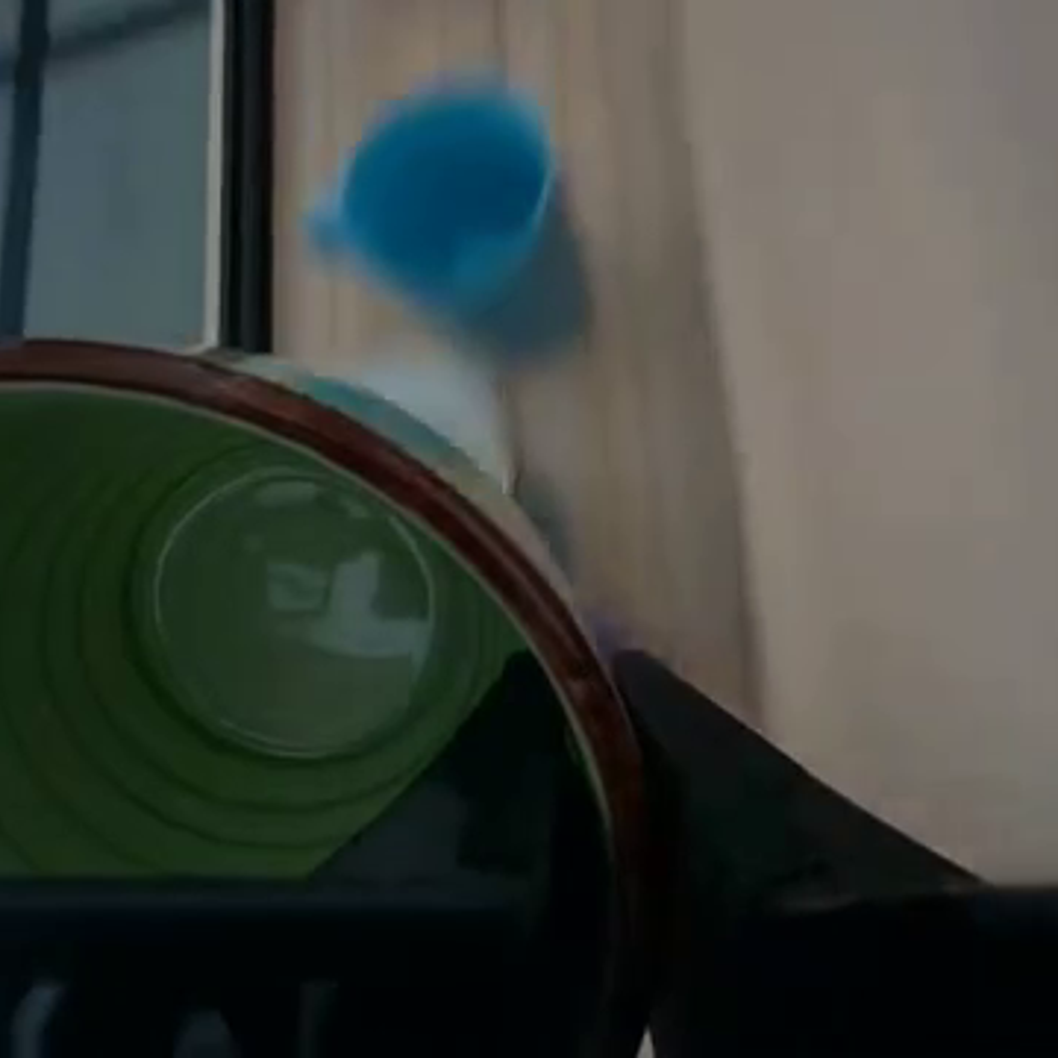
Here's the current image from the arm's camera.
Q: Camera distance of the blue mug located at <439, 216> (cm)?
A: Roughly 40.6 centimetres
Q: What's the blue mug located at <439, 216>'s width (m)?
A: Roughly 0.099 metres
